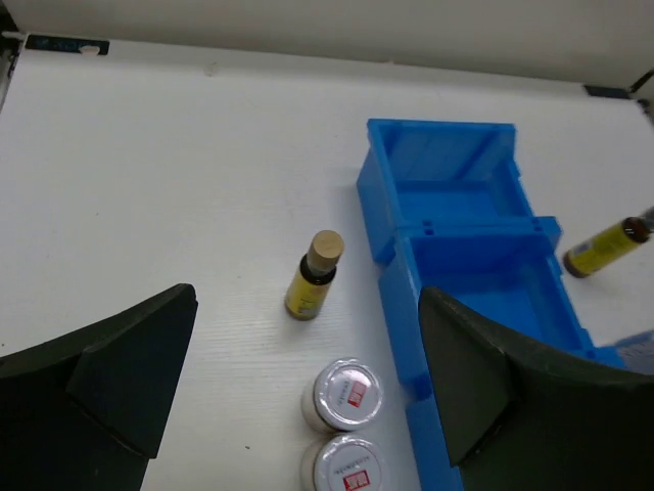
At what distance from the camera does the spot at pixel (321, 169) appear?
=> 57.1 cm
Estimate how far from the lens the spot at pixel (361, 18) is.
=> 64.9 cm
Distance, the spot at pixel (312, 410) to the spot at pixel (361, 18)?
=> 59.8 cm
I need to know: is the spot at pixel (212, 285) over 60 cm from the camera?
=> Nope
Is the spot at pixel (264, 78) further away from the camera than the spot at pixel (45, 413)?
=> Yep
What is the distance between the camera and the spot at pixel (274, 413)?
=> 41.7 cm
